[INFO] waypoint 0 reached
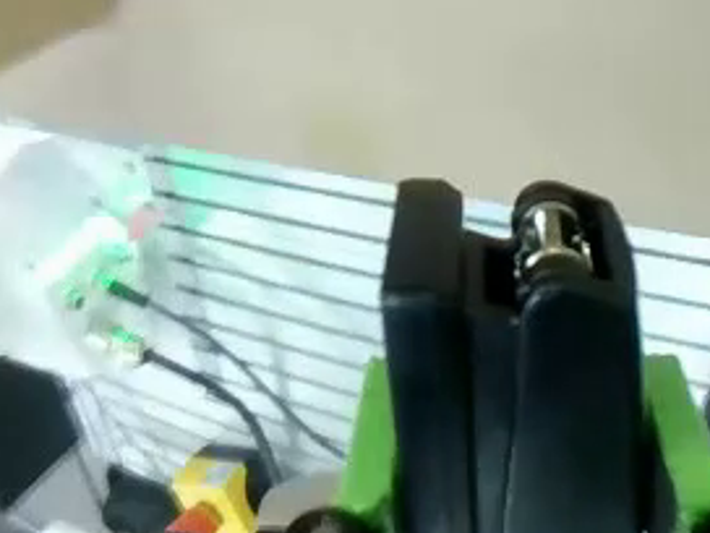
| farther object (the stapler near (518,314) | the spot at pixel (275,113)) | The spot at pixel (275,113) |
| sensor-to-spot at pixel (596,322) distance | 115 mm |
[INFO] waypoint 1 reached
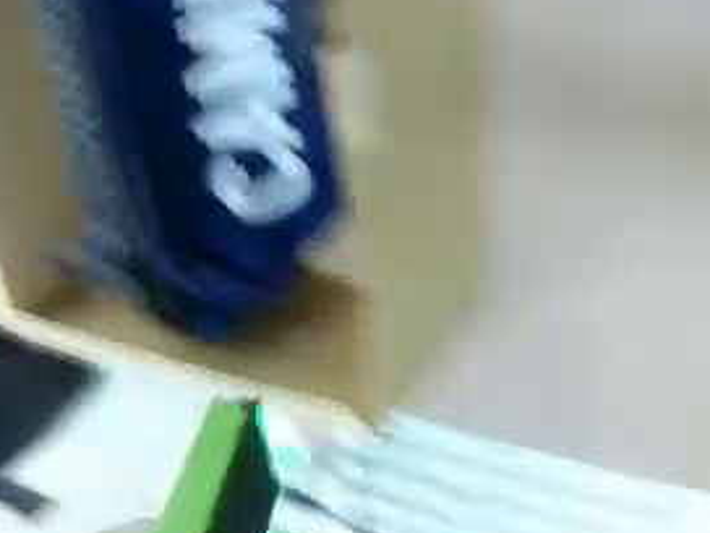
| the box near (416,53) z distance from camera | 279 mm |
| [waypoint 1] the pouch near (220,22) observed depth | 312 mm |
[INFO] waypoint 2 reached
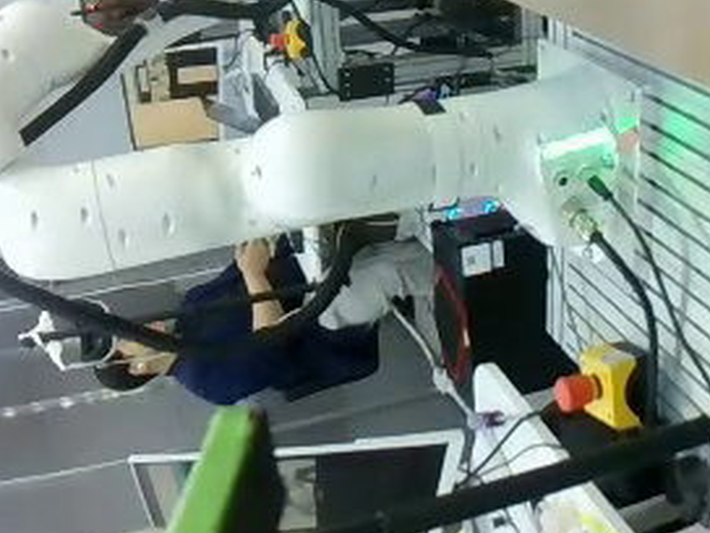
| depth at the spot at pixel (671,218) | 883 mm |
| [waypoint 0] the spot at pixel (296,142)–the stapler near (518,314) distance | 302 mm |
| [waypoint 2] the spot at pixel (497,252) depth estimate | 2329 mm |
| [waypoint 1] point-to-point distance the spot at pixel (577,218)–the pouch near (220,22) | 144 mm |
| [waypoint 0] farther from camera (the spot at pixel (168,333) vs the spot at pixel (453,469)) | The spot at pixel (168,333) |
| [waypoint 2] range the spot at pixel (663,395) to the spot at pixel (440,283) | 1580 mm |
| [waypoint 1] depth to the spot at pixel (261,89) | 324 mm |
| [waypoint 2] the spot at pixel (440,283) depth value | 2532 mm |
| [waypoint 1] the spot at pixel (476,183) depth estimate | 340 mm |
